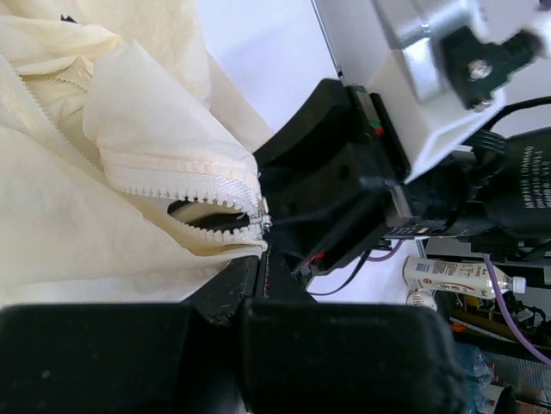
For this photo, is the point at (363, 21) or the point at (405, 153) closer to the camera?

the point at (405, 153)

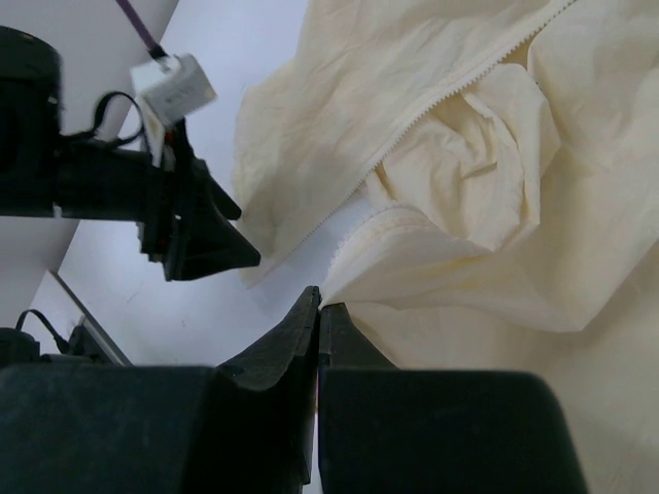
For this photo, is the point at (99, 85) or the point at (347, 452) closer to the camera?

the point at (347, 452)

